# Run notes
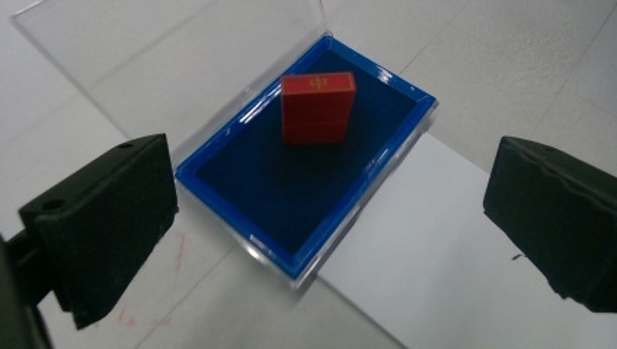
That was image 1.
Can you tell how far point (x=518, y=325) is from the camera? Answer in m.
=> 0.149 m
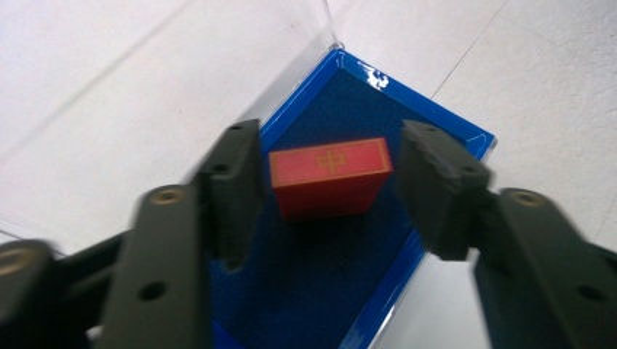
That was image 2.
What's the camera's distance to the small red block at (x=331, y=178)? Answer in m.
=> 0.084 m
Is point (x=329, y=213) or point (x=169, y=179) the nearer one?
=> point (x=329, y=213)
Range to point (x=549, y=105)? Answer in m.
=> 0.157 m
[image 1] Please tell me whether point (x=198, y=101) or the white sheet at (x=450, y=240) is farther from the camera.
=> point (x=198, y=101)
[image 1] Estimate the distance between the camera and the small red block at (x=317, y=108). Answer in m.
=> 0.144 m
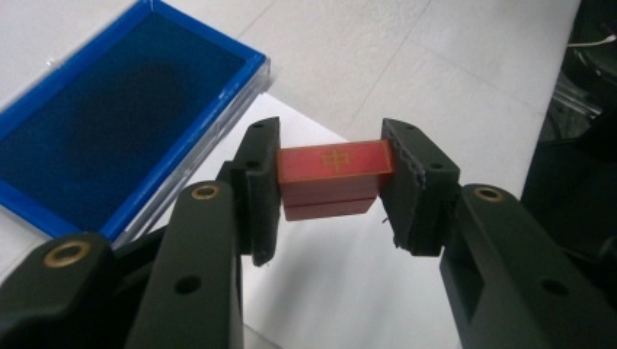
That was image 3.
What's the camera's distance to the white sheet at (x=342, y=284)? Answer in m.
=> 0.149 m
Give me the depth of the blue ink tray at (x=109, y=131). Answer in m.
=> 0.152 m
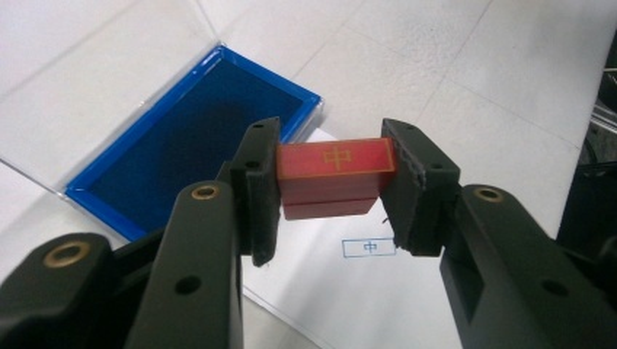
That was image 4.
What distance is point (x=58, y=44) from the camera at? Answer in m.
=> 0.227 m
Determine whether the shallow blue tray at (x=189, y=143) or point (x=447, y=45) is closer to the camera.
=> the shallow blue tray at (x=189, y=143)
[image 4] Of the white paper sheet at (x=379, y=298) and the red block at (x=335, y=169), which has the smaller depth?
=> the red block
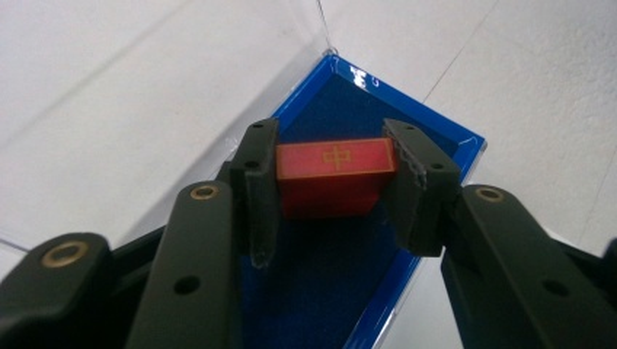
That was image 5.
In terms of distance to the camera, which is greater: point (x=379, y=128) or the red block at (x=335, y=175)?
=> point (x=379, y=128)
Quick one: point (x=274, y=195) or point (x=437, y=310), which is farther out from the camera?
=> point (x=437, y=310)
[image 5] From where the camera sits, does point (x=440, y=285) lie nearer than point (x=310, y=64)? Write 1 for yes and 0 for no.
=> 1
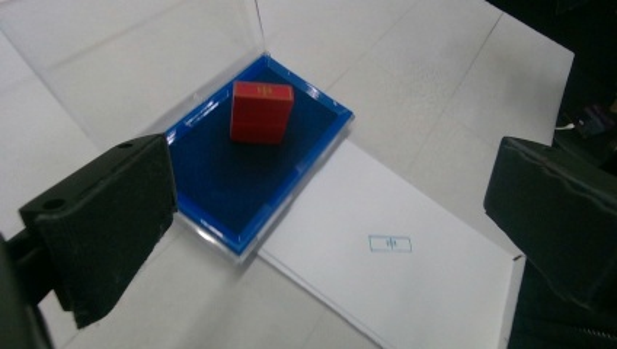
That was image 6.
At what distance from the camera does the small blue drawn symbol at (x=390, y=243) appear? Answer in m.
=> 0.206 m
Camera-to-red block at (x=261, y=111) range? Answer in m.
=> 0.175 m
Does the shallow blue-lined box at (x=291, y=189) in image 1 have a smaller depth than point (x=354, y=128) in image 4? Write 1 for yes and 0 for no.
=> 1
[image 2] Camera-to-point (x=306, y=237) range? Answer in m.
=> 0.120 m
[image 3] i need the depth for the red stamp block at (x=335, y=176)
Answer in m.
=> 0.097 m
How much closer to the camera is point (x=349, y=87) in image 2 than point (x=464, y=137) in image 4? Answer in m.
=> 0.072 m
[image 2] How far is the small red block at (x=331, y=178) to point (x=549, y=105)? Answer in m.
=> 0.141 m
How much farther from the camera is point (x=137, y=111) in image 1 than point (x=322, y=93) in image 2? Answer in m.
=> 0.050 m
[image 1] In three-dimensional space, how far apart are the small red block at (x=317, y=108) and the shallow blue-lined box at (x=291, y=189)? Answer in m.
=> 0.043 m
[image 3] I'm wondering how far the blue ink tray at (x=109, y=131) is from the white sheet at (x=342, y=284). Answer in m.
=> 0.134 m
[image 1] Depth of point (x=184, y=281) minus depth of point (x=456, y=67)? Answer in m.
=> -0.067 m
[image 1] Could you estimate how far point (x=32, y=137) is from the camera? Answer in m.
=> 0.184 m
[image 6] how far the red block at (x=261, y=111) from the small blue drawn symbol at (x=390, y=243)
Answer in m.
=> 0.117 m
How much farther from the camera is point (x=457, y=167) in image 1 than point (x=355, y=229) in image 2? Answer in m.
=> 0.063 m
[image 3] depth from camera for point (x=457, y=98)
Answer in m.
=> 0.206 m
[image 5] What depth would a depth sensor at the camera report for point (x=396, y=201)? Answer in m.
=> 0.097 m
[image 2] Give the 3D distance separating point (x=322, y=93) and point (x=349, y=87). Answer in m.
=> 0.013 m
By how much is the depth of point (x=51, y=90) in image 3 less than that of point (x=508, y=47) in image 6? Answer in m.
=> 0.226 m
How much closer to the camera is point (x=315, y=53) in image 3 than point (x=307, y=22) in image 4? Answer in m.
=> 0.051 m
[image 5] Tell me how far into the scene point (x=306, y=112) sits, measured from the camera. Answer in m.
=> 0.141 m
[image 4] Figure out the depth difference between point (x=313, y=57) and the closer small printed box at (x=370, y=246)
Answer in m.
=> 0.062 m
